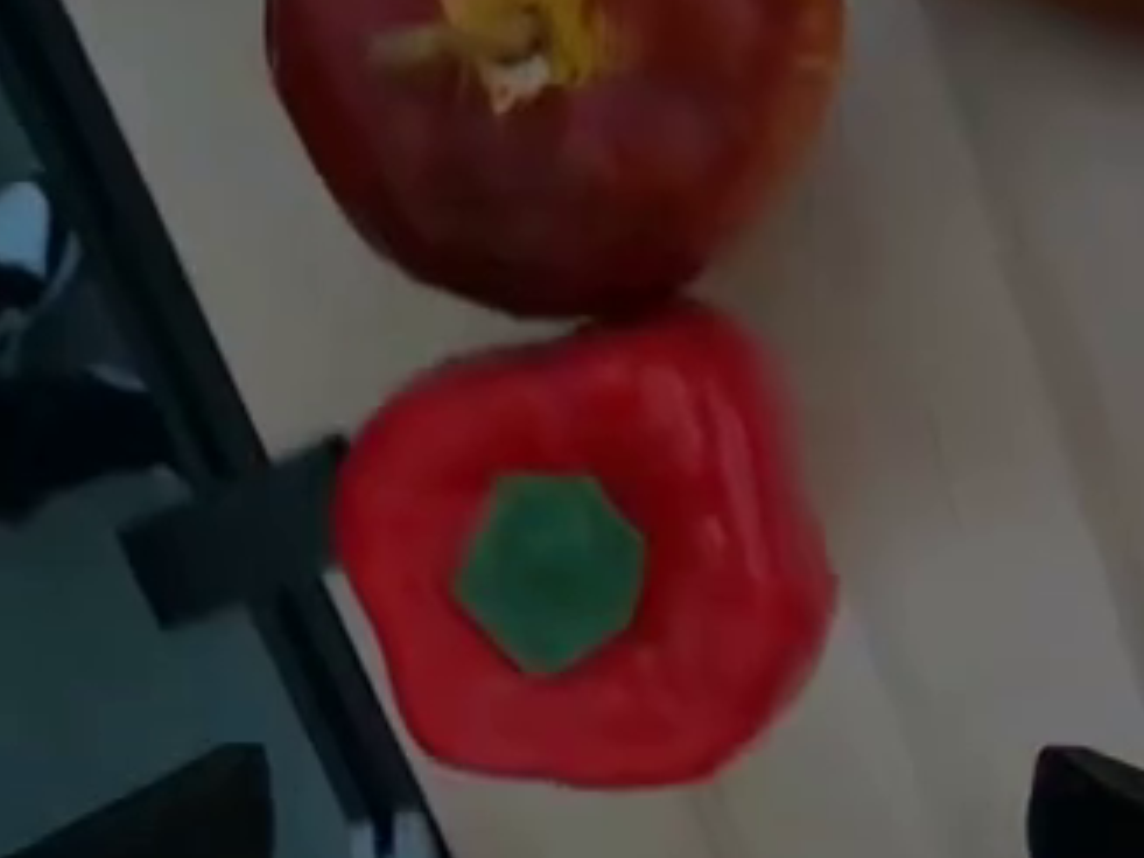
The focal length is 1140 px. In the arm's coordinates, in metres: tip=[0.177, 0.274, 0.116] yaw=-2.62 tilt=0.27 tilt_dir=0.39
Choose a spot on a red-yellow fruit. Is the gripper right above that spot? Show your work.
Red-yellow fruit: pixel (554, 103)
Going straight down, the gripper lands at: (722, 638)
Offset right in the picture ≈ -0.022 m
Offset up in the picture ≈ 0.064 m
Picture right, in the arm's axes = (cos(yaw), sin(yaw)) = (cos(-2.62), sin(-2.62)) = (-0.867, -0.498)
Picture up, in the arm's axes = (-sin(yaw), cos(yaw)) = (0.498, -0.867)
Move = offset right × picture right + offset up × picture up = -0.022 × (-0.867, -0.498) + 0.064 × (0.498, -0.867) = (0.051, -0.045) m
Goal = tip + move = (0.177, 0.274) + (0.051, -0.045) = (0.228, 0.229) m
Length of the move = √(0.051² + (-0.045)²) = 0.068 m
Lined up (within 0.02 m)? 0.068 ≥ 0.02, so no
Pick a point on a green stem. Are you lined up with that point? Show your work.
Green stem: pixel (582, 590)
Going straight down, the gripper lands at: (722, 638)
Offset right in the picture ≈ -0.019 m
Offset up in the picture ≈ 0.005 m
Picture right, in the arm's axes = (cos(yaw), sin(yaw)) = (cos(-2.62), sin(-2.62)) = (-0.867, -0.498)
Picture up, in the arm's axes = (-sin(yaw), cos(yaw)) = (0.498, -0.867)
Move = offset right × picture right + offset up × picture up = -0.019 × (-0.867, -0.498) + 0.005 × (0.498, -0.867) = (0.019, 0.005) m
Goal = tip + move = (0.177, 0.274) + (0.019, 0.005) = (0.196, 0.279) m
Length of the move = √(0.019² + 0.005²) = 0.01965 m
Lined up (within 0.02 m)? 0.01965 < 0.02, so yes
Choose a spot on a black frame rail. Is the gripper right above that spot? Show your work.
Black frame rail: pixel (250, 537)
Going straight down, the gripper lands at: (722, 638)
Offset right in the picture ≈ -0.108 m
Offset up in the picture ≈ -0.013 m, after correcting for the viewing angle (in raw pixels, the point is above the landing spot)
Picture right, in the arm's axes = (cos(yaw), sin(yaw)) = (cos(-2.62), sin(-2.62)) = (-0.867, -0.498)
Picture up, in the arm's axes = (-sin(yaw), cos(yaw)) = (0.498, -0.867)
Move = offset right × picture right + offset up × picture up = -0.108 × (-0.867, -0.498) + (-0.013) × (0.498, -0.867) = (0.087, 0.065) m
Goal = tip + move = (0.177, 0.274) + (0.087, 0.065) = (0.264, 0.339) m
Length of the move = √(0.087² + 0.065²) = 0.109 m
Lined up (within 0.02 m)? 0.109 ≥ 0.02, so no
